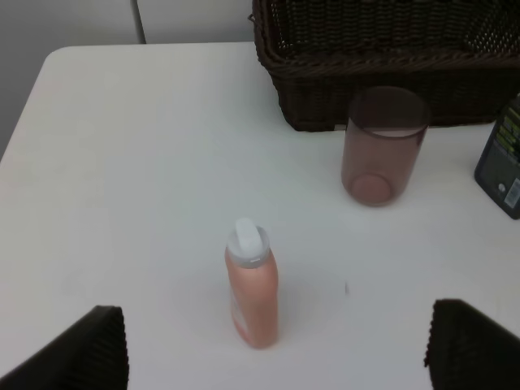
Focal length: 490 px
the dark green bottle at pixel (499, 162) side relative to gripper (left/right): Right.
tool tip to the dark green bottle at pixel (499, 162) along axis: 31.5 centimetres.
